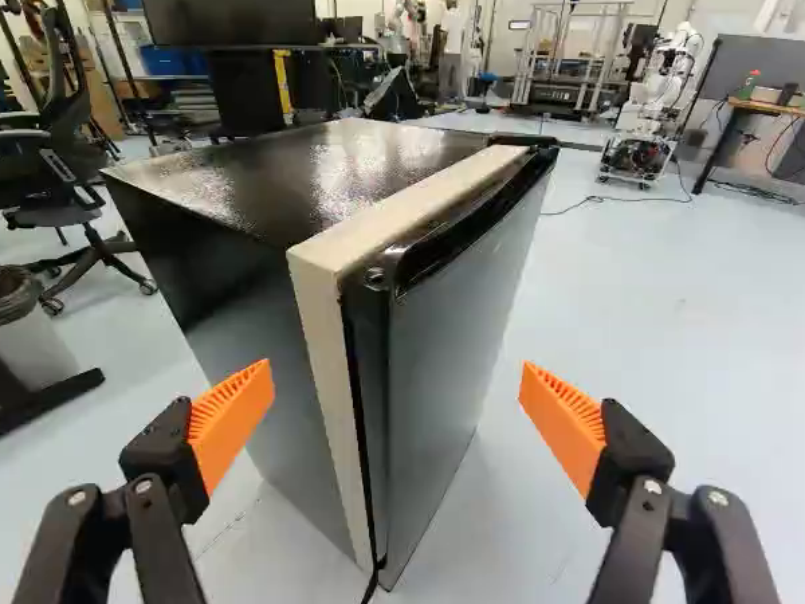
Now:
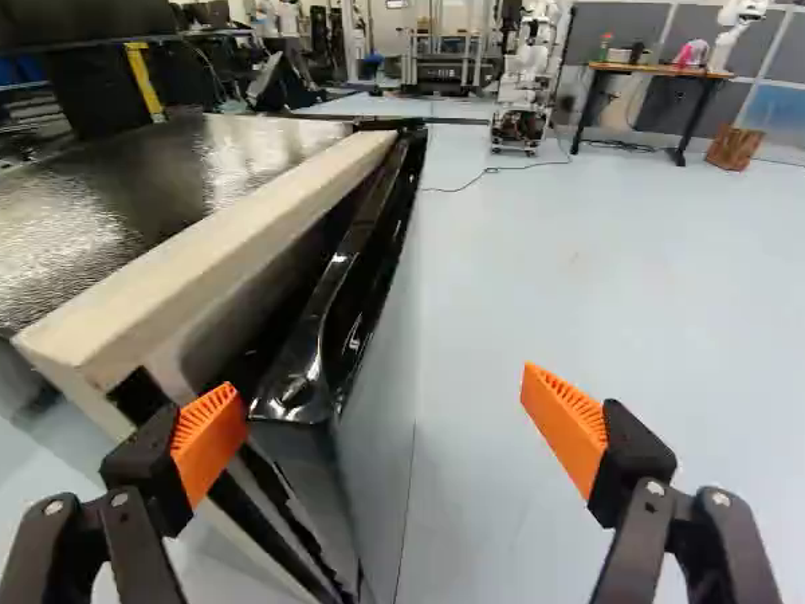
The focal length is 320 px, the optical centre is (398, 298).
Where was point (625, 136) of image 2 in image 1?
[762, 182]
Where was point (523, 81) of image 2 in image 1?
[649, 110]
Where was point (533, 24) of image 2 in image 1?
[669, 54]
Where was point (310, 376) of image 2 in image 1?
moved
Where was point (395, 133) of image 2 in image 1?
[526, 149]
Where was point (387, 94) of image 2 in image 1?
[494, 112]
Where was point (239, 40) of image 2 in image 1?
[365, 54]
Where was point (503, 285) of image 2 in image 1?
[590, 317]
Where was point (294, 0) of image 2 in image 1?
[422, 19]
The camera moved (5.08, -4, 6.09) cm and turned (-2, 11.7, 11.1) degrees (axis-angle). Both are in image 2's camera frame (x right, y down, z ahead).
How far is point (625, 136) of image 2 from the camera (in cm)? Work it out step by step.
Match in image 1: (762, 182)
Lens distortion: too large to triangulate
Estimated depth: about 313.6 cm
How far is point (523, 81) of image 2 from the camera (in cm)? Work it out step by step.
Match in image 1: (649, 110)
Lens distortion: small
Corrected for the turn = (649, 110) rotated by (2, -11.7, -11.1) degrees = (525, 82)
Disparity in x = 525 - 523 = 2 px, too small to triangulate
Estimated depth: about 269.7 cm
